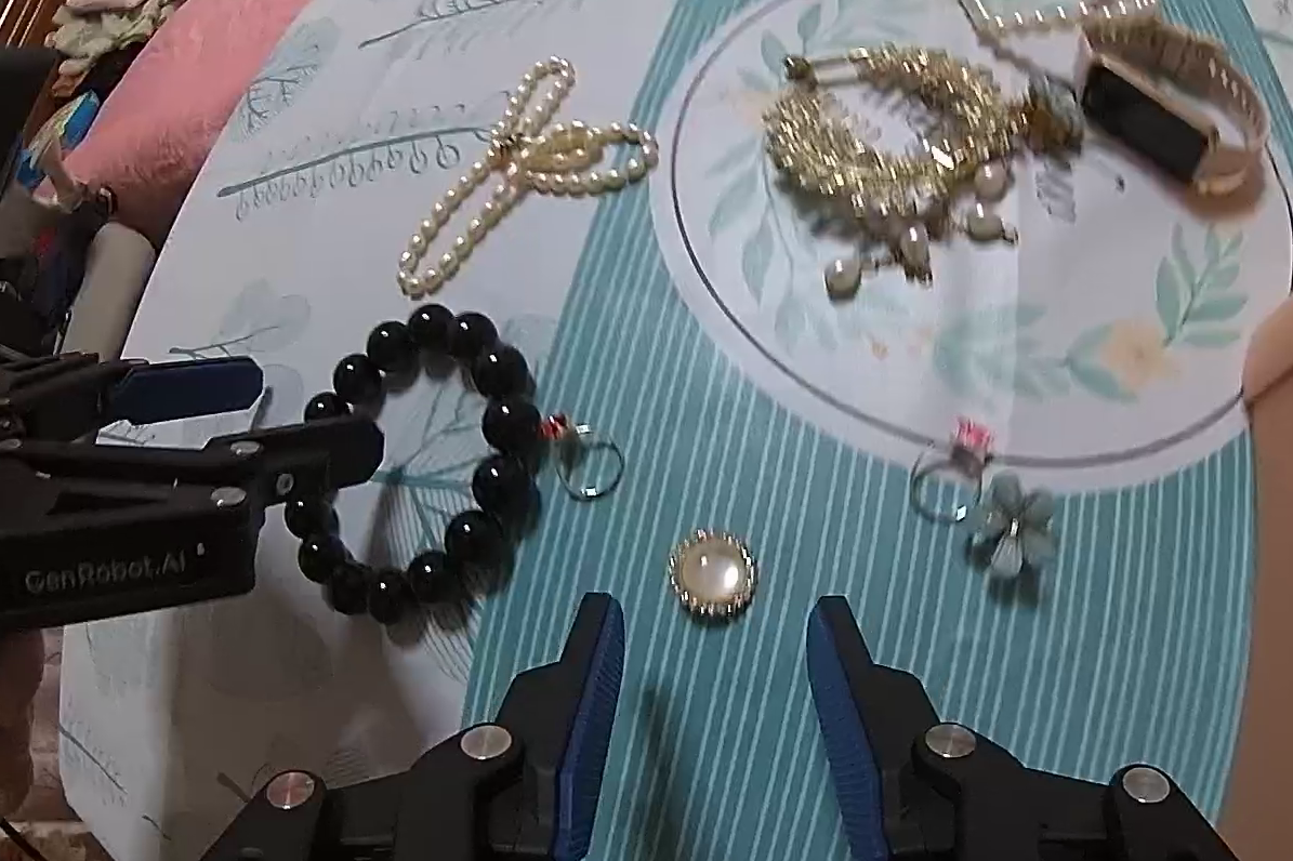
Left or right: which way does the round pearl brooch travel to reach the watch in this shot?
Options: left | right
Answer: right
Horizontal position check: is the gold hair comb right or left of the watch in the image?
Options: left | right
Answer: left
Starting at the round pearl brooch in the picture, would you move down or up to reach the watch?
Options: down | up
Answer: up
